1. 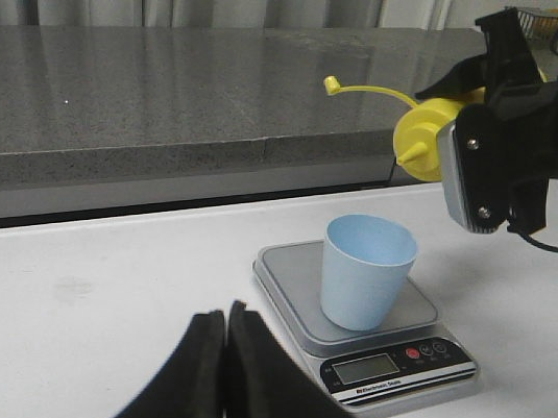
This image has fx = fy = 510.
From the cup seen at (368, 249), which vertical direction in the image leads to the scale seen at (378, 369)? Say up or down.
Down.
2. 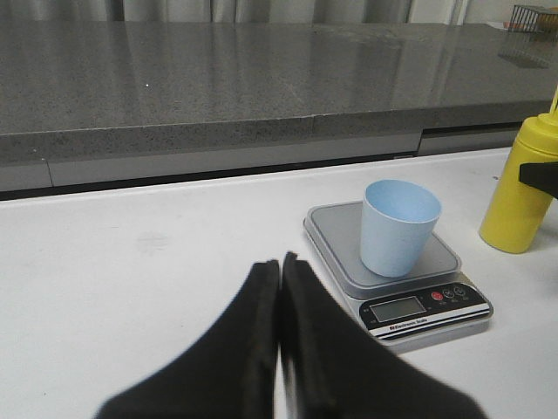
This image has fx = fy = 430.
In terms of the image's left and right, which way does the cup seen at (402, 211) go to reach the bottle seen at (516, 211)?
Right.
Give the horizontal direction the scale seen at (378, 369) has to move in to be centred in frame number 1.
Left.
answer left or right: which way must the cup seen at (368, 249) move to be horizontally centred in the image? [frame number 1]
Left.
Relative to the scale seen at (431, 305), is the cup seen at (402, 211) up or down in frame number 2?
Up.
